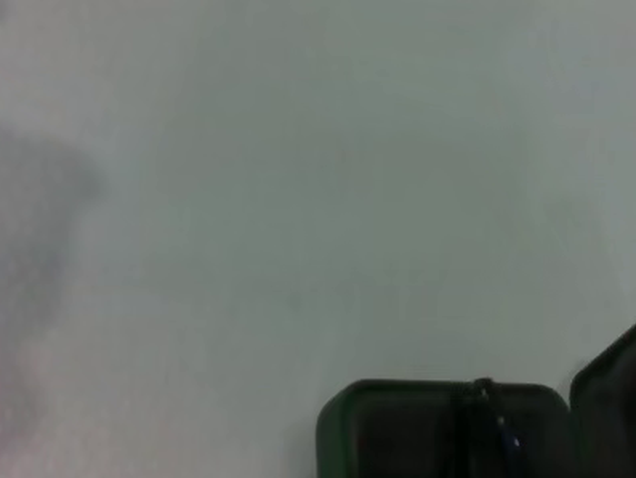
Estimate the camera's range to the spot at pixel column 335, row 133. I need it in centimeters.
Depth: 28.6 cm.
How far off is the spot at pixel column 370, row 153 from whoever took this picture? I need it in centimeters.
Roughly 28.7 cm from the viewpoint.
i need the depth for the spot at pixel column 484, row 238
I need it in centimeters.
About 28.7 cm.
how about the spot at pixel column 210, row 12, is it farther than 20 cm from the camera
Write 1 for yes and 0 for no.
1
